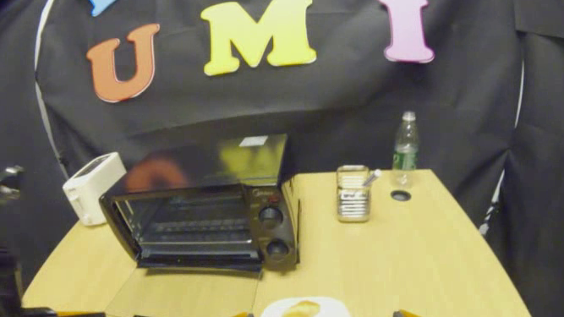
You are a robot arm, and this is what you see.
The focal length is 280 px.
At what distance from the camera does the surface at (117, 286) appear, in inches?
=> 17.8 in
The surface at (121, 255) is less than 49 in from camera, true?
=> yes
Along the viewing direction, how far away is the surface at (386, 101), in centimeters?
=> 80.3 cm
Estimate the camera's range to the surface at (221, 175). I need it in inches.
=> 17.0 in
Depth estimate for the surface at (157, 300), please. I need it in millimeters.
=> 416 mm
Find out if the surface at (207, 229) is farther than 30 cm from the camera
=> yes
